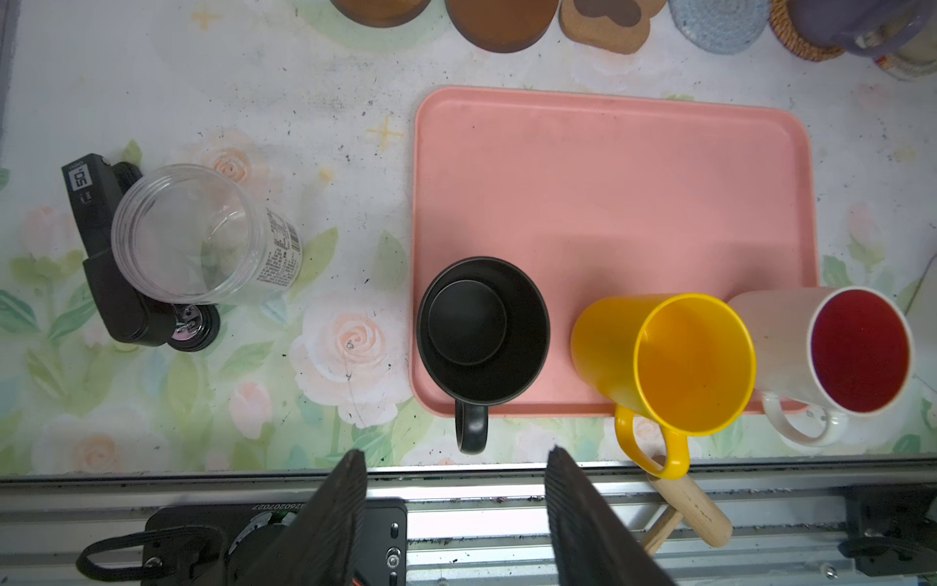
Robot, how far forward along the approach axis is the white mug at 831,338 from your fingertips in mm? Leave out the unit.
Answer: 145
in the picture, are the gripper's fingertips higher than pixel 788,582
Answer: yes
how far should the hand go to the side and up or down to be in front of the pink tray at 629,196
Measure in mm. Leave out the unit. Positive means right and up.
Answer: 162, 16
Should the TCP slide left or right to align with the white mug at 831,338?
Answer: right
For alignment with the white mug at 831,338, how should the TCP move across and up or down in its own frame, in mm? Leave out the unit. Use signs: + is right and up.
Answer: 287, -61
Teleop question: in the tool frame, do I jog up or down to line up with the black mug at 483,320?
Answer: down
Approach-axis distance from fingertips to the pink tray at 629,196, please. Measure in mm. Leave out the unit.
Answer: 250
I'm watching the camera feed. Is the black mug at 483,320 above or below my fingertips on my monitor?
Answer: above
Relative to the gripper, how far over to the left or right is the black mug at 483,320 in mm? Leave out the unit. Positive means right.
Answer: 21
